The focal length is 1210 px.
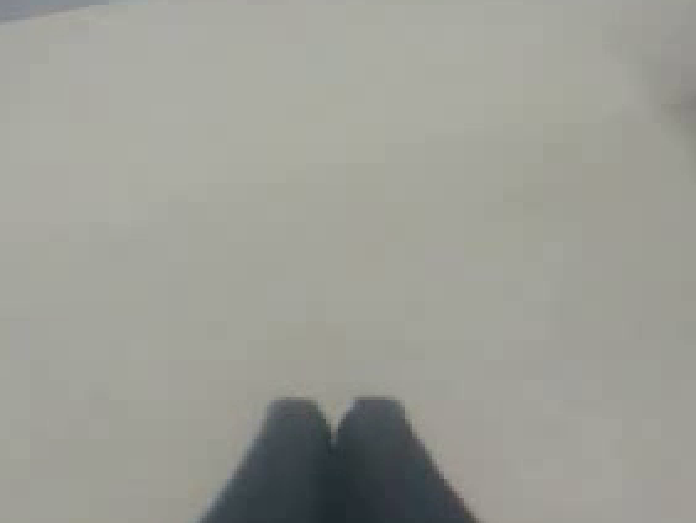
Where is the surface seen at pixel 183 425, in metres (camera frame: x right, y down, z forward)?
(-0.054, 0.054, 0.407)

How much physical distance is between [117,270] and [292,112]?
13.1 cm

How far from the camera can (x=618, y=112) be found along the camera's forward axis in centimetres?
53.2

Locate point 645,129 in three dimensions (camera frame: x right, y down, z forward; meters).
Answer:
(0.127, -0.056, 0.517)

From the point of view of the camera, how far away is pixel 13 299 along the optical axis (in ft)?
1.572

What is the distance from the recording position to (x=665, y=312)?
0.420 meters

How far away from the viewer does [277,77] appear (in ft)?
1.986

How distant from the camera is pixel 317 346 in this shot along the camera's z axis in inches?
16.93

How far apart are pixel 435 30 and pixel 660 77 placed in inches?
4.92

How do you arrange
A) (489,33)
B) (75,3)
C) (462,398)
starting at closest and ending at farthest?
(462,398) < (489,33) < (75,3)

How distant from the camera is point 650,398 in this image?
387mm

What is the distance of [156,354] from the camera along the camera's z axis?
44.0 cm

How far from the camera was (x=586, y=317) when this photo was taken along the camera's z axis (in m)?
0.423

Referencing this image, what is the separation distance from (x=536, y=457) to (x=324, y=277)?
0.403ft

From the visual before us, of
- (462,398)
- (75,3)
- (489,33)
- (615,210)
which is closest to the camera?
(462,398)

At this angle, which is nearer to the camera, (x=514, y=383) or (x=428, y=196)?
(x=514, y=383)

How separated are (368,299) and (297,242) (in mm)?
50

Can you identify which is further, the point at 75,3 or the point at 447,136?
the point at 75,3

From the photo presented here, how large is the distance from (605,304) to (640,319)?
0.047 ft

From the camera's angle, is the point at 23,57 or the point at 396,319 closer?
the point at 396,319

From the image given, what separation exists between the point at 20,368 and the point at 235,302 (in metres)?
0.081

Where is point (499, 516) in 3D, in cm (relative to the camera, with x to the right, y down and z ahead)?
(4.4, 7.3, 35.7)

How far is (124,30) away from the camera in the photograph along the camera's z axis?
26.63 inches
